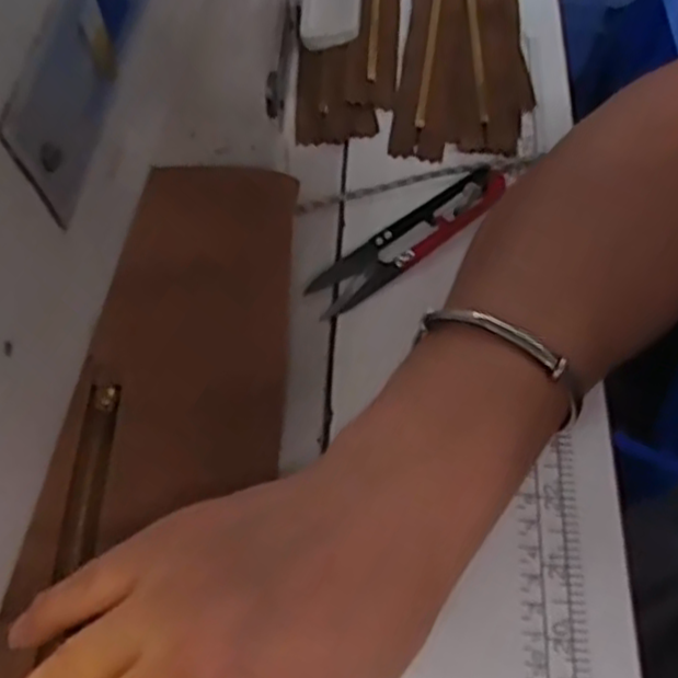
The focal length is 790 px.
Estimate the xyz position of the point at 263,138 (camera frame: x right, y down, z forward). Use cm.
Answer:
(-3.1, -8.4, 33.3)

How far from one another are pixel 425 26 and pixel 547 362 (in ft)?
0.764

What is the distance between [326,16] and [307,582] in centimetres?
22.7

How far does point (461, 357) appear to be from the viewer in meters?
0.260

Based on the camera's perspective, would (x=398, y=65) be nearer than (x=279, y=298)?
No

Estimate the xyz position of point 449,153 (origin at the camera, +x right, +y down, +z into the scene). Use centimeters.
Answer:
(5.3, -8.9, 38.0)

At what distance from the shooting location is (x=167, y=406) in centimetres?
30.9

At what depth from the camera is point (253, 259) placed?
1.058ft

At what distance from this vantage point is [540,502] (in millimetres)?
296

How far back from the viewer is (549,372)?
0.854ft

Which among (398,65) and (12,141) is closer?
(12,141)

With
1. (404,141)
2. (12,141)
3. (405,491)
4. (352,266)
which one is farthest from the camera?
(404,141)

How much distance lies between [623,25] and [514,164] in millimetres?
261

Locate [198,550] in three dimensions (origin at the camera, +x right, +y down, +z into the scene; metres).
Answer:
(-0.040, 0.060, 0.226)

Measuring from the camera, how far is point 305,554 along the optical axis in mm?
223

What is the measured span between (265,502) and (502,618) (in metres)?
0.101

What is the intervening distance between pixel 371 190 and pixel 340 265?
0.043 meters

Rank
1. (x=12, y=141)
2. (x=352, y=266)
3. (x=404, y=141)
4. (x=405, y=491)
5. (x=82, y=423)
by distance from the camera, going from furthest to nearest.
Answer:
(x=404, y=141) → (x=352, y=266) → (x=82, y=423) → (x=405, y=491) → (x=12, y=141)

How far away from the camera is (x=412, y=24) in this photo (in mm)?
421

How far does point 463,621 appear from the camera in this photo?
0.276 m

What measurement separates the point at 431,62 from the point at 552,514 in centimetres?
23.4

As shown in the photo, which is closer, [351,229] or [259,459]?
[259,459]

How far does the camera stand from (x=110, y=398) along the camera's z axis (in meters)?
0.304
